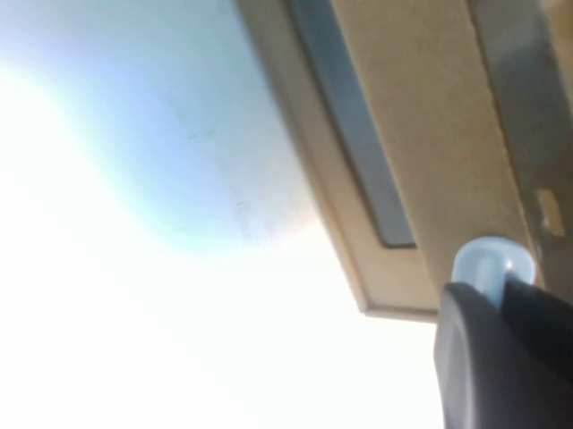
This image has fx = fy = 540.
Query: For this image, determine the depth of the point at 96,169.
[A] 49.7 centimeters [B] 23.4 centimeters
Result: [B] 23.4 centimeters
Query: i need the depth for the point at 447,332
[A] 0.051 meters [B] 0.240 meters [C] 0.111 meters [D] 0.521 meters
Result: [C] 0.111 meters
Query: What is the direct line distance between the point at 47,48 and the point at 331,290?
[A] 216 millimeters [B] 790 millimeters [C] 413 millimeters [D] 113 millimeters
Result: [A] 216 millimeters
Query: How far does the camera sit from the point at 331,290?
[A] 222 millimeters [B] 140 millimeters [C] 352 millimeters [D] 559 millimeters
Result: [C] 352 millimeters
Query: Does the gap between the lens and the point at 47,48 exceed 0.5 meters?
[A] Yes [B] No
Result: [B] No
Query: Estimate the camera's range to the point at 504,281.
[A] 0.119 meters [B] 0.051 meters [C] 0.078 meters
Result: [A] 0.119 meters
